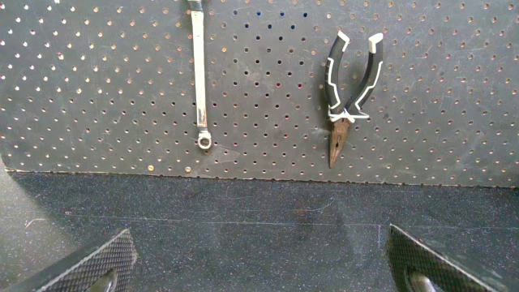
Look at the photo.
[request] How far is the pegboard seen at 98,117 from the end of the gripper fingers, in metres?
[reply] 0.324 m, roughly.
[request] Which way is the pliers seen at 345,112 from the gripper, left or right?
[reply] Looks like right.
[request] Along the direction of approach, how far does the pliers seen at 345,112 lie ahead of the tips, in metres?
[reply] 0.223 m more.
